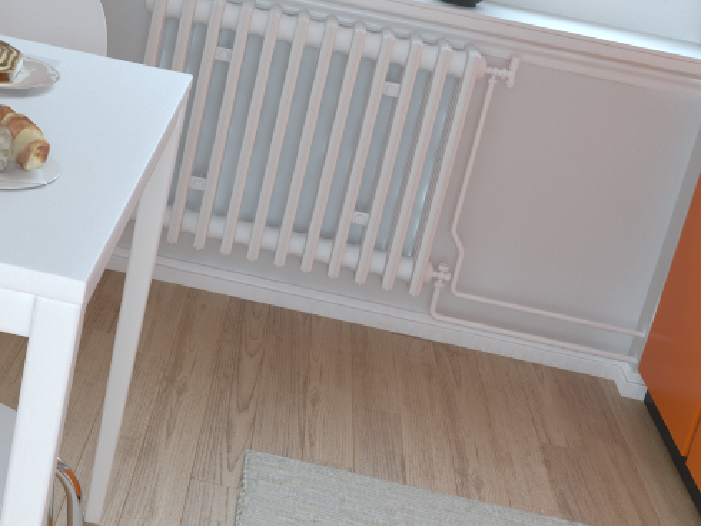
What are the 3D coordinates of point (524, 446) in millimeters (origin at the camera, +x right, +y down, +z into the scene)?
(354, 376, 2747)

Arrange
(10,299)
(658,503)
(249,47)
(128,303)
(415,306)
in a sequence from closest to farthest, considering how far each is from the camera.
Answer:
(10,299) < (128,303) < (658,503) < (249,47) < (415,306)

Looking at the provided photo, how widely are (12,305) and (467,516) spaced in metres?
1.46

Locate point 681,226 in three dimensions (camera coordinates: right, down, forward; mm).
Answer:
(739, -88, 2980)

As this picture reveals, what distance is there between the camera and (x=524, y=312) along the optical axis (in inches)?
121

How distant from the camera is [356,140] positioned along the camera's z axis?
293 centimetres

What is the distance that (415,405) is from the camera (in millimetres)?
2801

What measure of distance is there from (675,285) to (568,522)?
701 millimetres

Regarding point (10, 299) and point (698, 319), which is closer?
point (10, 299)

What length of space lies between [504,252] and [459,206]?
195 mm

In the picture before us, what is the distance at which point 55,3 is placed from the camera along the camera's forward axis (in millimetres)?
2179

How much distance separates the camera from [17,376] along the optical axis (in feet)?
8.15

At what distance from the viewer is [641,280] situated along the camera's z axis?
123 inches

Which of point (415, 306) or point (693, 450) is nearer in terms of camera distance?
point (693, 450)

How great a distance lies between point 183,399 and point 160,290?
0.52m

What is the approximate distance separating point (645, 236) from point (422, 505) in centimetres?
100

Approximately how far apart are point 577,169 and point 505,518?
924mm

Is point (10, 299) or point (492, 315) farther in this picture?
point (492, 315)

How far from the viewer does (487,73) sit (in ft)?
9.38

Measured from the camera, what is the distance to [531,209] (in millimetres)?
3051

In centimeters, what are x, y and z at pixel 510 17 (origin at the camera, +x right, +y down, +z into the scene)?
(35, -55, 286)

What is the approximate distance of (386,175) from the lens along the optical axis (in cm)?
288

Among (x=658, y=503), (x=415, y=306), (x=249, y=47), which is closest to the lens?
(x=658, y=503)
